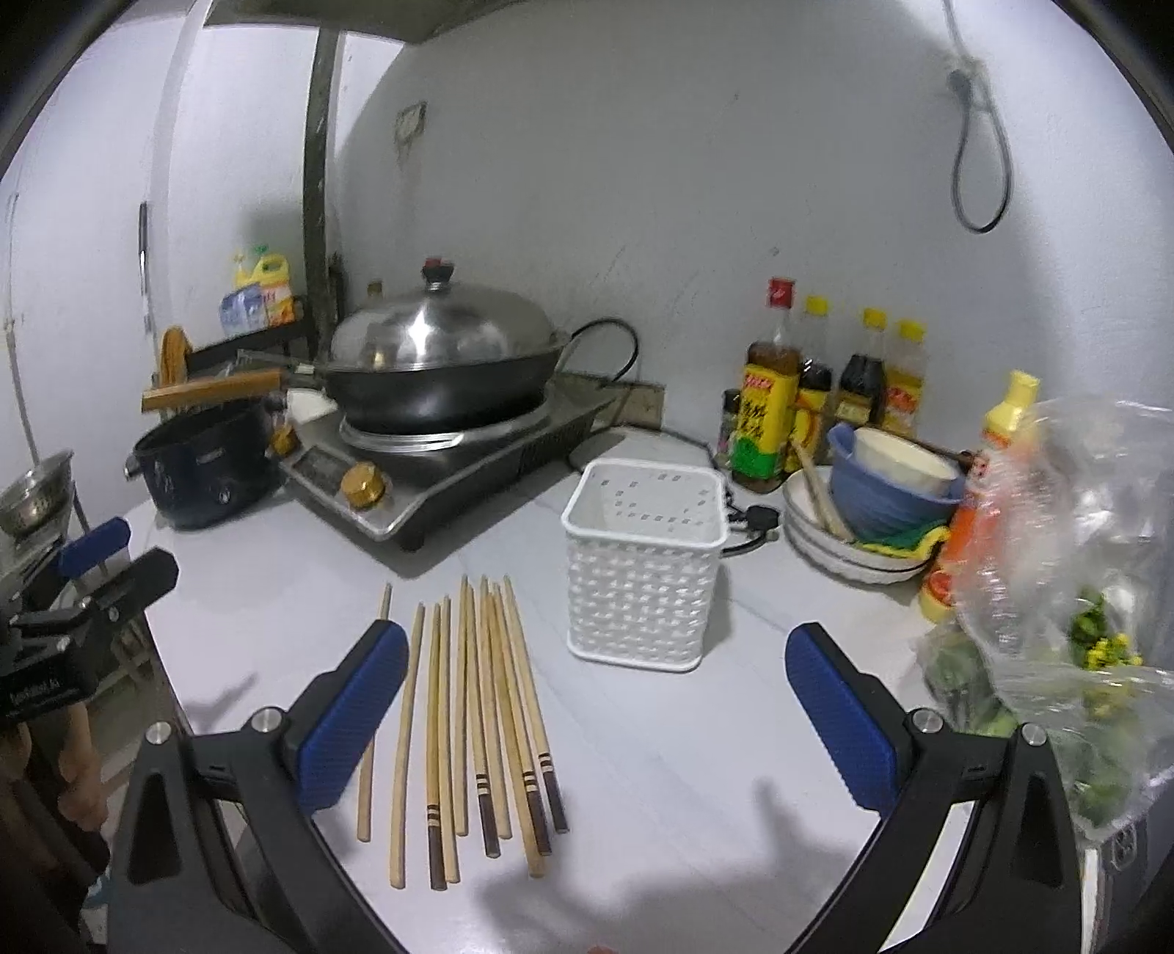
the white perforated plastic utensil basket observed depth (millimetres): 287
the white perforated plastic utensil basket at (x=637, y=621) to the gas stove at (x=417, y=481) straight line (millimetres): 237
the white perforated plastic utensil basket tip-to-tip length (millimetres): 152
